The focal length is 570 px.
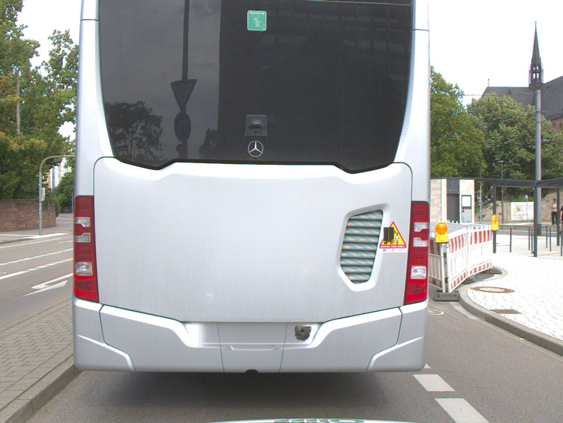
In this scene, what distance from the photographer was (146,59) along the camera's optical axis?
12.5 ft

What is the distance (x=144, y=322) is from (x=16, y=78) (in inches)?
1708

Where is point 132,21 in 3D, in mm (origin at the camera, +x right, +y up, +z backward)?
(-992, 1200, -3781)

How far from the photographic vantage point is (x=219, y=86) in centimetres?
378

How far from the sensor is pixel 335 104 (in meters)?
3.84

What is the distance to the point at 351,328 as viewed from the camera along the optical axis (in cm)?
380

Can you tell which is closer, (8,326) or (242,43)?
(242,43)

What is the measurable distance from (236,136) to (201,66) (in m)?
0.50

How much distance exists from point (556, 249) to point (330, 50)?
19.5m

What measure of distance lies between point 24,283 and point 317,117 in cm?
1102

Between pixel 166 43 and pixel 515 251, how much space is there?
1856 centimetres

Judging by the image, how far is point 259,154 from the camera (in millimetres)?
3788

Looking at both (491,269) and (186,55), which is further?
(491,269)

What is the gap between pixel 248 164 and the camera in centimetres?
393

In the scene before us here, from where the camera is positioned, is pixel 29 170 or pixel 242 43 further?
pixel 29 170

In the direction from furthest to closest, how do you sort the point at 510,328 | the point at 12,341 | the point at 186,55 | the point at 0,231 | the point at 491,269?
the point at 0,231, the point at 491,269, the point at 510,328, the point at 12,341, the point at 186,55

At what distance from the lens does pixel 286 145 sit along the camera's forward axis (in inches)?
150

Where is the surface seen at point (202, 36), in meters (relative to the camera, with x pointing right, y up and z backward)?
(-0.55, 1.15, -3.93)

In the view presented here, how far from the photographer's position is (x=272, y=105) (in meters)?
3.78

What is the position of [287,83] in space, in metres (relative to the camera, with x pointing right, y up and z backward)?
(0.04, 0.82, -3.80)

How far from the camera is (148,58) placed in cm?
390

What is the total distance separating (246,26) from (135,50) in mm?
763

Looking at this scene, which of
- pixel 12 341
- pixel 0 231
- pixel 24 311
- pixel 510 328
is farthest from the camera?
pixel 0 231
